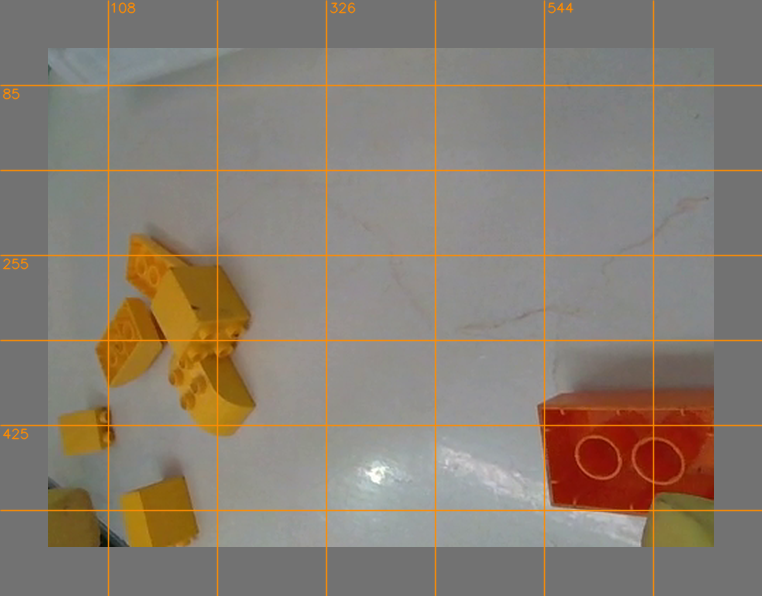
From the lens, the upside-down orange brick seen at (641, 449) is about 153 mm away.
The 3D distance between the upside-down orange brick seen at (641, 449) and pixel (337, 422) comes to 140 mm.
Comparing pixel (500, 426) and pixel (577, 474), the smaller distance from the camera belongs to pixel (577, 474).
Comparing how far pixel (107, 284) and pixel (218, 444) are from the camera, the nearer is pixel (218, 444).
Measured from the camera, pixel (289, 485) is 283 mm away.
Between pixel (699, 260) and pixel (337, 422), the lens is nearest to pixel (699, 260).
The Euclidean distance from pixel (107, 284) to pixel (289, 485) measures 221 mm.
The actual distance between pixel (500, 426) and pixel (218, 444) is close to 189 mm.
